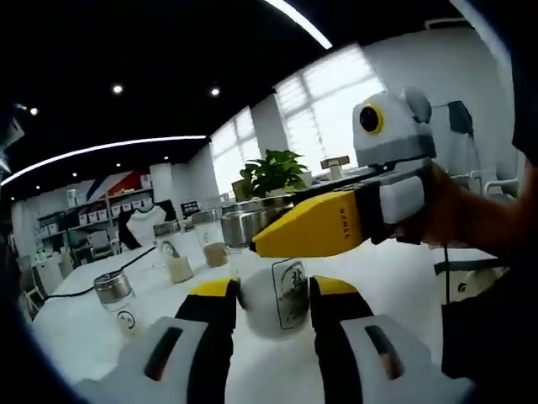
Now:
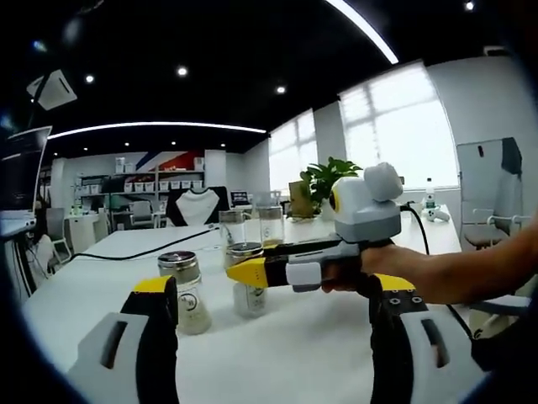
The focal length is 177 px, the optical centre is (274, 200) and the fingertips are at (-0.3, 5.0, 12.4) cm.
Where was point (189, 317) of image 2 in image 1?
[133, 335]
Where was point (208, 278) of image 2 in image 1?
[157, 294]
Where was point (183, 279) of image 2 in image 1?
[118, 296]
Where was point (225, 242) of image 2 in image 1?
[168, 257]
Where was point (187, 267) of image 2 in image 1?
[116, 284]
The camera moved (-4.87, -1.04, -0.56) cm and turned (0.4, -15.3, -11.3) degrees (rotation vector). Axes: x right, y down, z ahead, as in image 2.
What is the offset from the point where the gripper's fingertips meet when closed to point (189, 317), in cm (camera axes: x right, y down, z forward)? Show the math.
Same point in image 1: (133, 335)
Lens distortion: too large to triangulate
Depth by eye: about 13.5 cm
Right of the camera: about -8.7 cm
Down from the camera: about 11.9 cm
From the fingertips = (right, down, depth) - fingertips = (-8.7, 11.9, 13.5) - (-0.3, 5.0, 12.4) = (-8.4, 6.9, 1.1) cm
If I closed now, would that point be between the fingertips? no
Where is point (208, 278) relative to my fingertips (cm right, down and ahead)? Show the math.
Same point in image 1: (157, 294)
Lens distortion: too large to triangulate
Depth by eye: about 29.4 cm
Right of the camera: about -12.4 cm
Down from the camera: about 14.6 cm
From the fingertips = (right, down, depth) - fingertips = (-12.4, 14.6, 29.4) - (-0.3, 5.0, 12.4) = (-12.1, 9.6, 17.0) cm
If I closed now, would that point be between the fingertips? no
